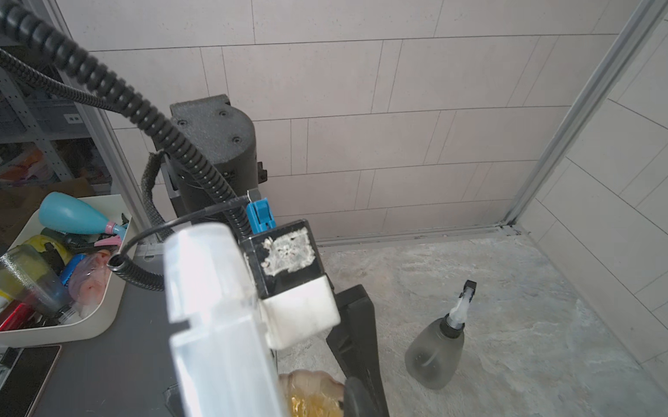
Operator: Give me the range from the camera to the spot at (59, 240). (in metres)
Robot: 0.616 metres
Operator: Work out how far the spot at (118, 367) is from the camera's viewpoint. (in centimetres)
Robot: 49.8 centimetres
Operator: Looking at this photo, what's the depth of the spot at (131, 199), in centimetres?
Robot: 63.0 centimetres
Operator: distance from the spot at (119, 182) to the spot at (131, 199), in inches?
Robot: 2.0 inches
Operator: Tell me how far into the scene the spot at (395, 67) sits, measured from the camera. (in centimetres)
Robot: 60.6 centimetres
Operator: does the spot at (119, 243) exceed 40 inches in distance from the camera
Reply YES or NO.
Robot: NO
